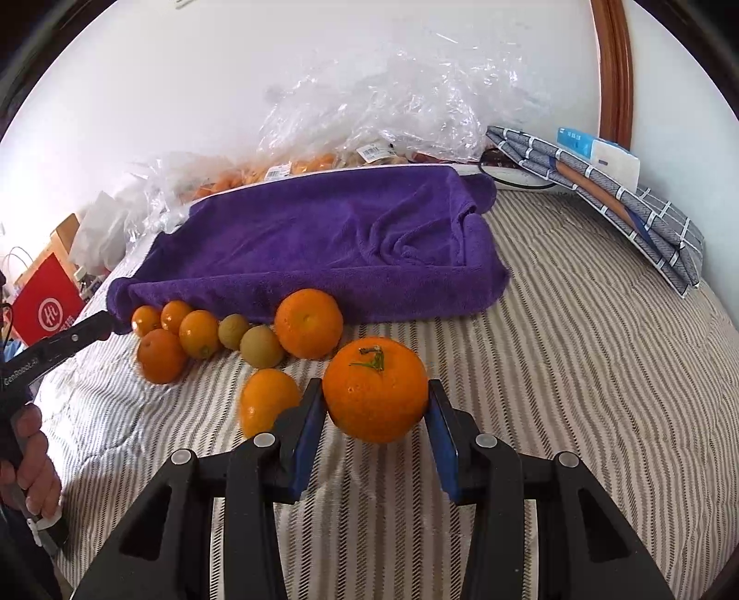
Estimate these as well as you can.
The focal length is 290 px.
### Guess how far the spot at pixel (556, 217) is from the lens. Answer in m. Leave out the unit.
0.264

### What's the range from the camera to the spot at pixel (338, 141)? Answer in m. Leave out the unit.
0.395

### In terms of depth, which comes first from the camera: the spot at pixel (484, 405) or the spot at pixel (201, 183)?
spot at pixel (484, 405)

